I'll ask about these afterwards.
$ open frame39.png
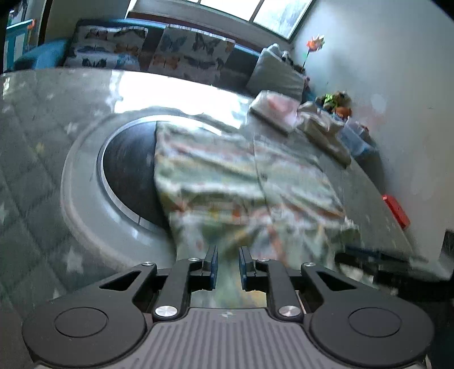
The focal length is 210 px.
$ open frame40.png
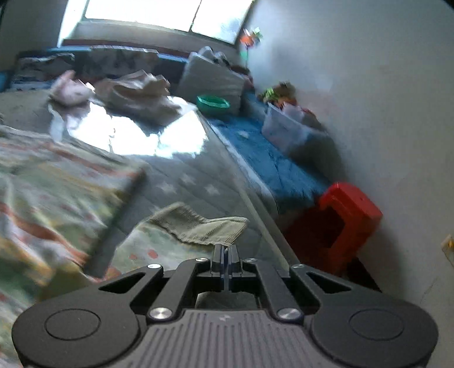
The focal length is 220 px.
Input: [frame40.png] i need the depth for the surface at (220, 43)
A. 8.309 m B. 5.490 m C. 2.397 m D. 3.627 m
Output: C.
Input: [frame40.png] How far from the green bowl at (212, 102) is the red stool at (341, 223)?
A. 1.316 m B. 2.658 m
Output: A.
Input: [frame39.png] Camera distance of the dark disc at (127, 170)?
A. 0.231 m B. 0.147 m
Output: A.
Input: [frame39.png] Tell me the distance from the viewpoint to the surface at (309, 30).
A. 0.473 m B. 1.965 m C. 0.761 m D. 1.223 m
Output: B.
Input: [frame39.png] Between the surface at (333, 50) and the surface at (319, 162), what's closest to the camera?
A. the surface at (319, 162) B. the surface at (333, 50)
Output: A.
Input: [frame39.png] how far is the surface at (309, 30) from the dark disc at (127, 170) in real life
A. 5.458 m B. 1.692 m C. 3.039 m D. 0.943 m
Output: C.
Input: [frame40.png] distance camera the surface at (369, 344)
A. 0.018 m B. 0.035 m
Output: B.
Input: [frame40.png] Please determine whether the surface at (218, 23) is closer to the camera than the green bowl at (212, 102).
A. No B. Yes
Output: A.
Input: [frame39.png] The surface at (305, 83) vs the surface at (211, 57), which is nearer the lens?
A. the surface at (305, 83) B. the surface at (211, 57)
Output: B.
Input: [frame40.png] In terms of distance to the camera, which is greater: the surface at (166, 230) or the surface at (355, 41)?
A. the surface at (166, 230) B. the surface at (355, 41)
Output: B.
